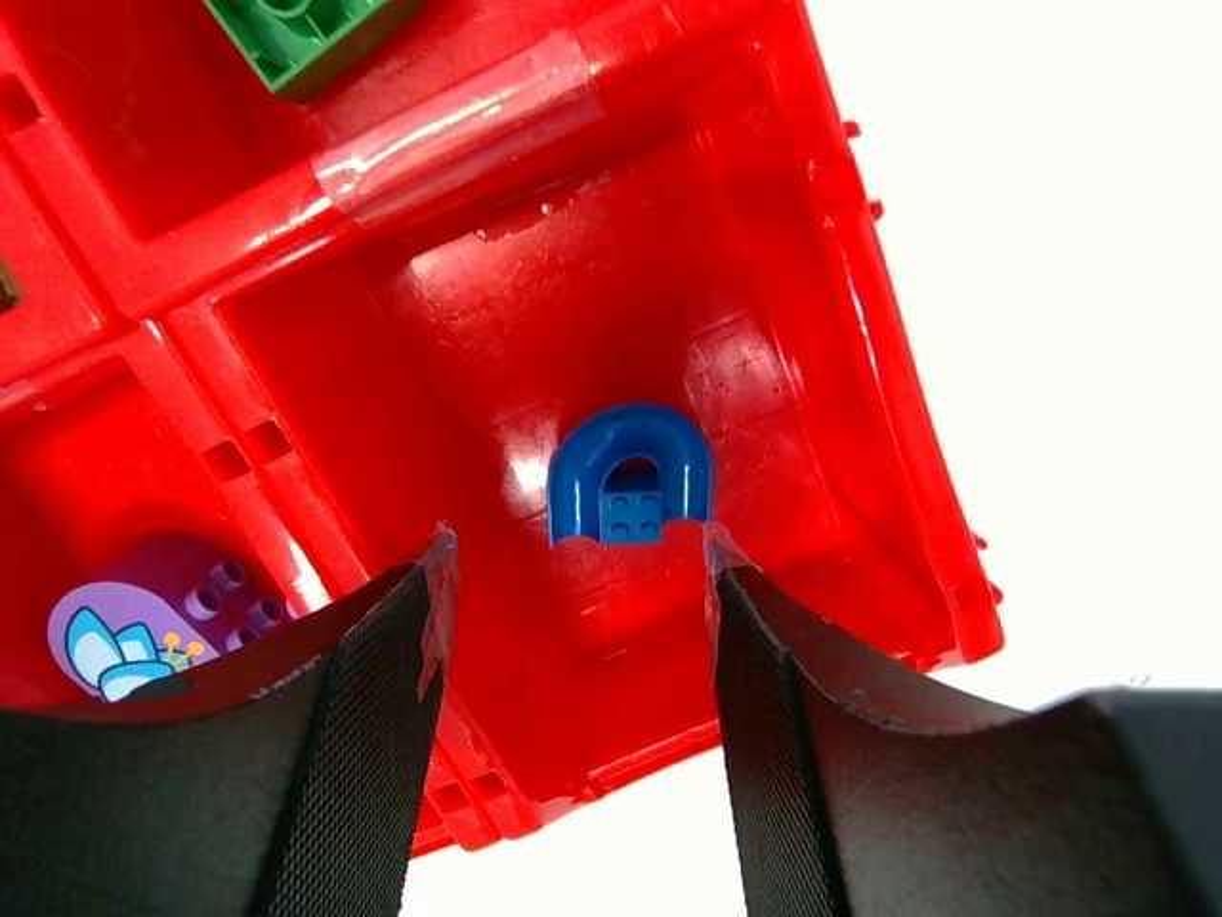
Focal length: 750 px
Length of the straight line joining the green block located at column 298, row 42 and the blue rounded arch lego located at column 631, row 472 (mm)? 130
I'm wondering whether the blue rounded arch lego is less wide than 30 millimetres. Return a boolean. false
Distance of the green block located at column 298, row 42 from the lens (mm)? 164
